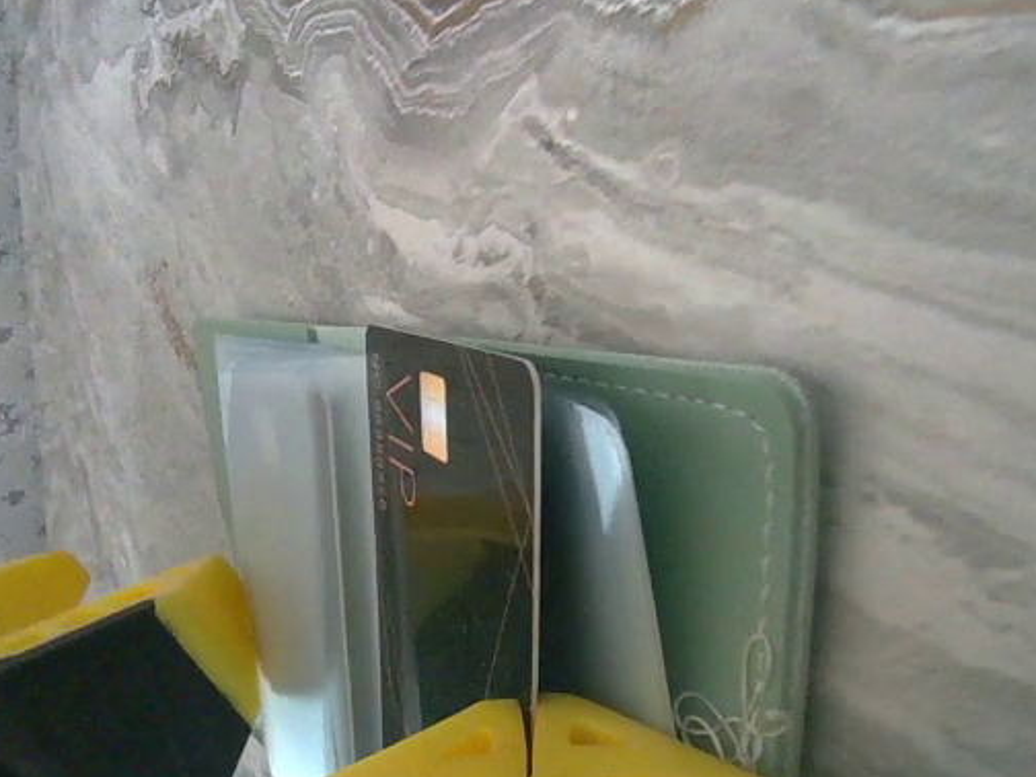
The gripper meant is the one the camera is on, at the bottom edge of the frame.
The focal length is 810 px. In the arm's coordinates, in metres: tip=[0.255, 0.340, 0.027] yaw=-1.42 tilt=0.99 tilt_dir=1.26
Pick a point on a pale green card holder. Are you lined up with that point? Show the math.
Pale green card holder: at (720, 434)
Spot straight below the gripper: (606, 714)
Error right in the picture ~ 0.022 m
Error up in the picture ~ 0.036 m
Picture right, in the arm's axes = (cos(yaw), sin(yaw)) = (cos(-1.42), sin(-1.42)) = (0.150, -0.989)
Picture up, in the arm's axes = (-sin(yaw), cos(yaw)) = (0.989, 0.150)
Move = error right * picture right + error up * picture up = 0.022 * (0.150, -0.989) + 0.036 * (0.989, 0.150) = (0.039, -0.016) m
Goal = tip + move = (0.255, 0.340) + (0.039, -0.016) = (0.294, 0.324) m
Distance to move = sqrt(0.039**2 + (-0.016)**2) = 0.042 m
Lined up (within 0.02 m)? 0.042 >= 0.02, so no
